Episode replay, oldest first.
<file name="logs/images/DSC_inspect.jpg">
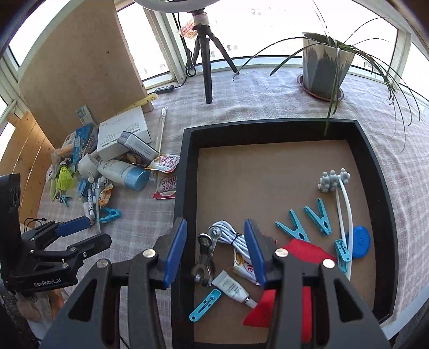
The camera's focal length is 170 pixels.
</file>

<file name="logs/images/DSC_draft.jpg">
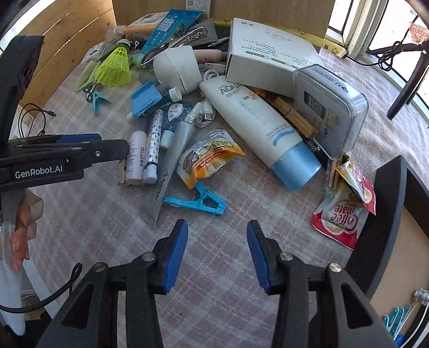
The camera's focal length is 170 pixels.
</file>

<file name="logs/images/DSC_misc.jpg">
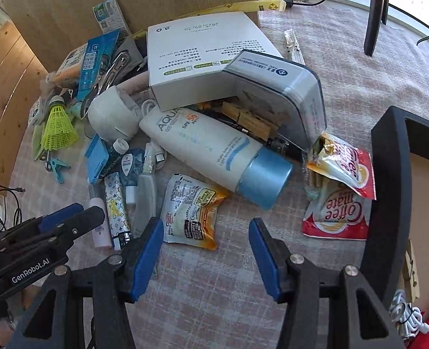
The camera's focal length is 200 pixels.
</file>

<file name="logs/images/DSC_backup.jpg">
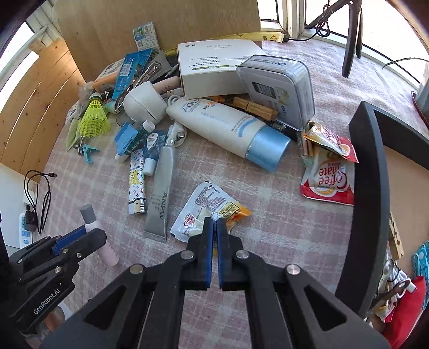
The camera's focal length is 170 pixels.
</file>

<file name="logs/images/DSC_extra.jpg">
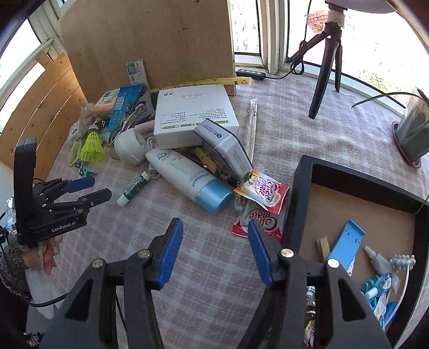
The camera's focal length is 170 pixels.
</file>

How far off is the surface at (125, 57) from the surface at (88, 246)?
Measured in 3D, the distance from the surface at (88, 246) to the surface at (125, 57) is 41.4cm.
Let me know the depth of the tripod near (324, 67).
The scene depth at the tripod near (324, 67) is 18.0cm.
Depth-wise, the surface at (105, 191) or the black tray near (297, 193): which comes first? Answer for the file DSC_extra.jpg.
Comparing the surface at (105, 191) with the black tray near (297, 193), the nearer to the camera is the black tray near (297, 193).
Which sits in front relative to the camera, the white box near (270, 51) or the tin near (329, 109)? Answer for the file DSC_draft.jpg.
In the depth comparison of the white box near (270, 51) and the tin near (329, 109), the closer one is the tin.
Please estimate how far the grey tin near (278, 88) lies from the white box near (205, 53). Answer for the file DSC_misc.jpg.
The direct distance between the grey tin near (278, 88) and the white box near (205, 53) works out to 9.0cm.
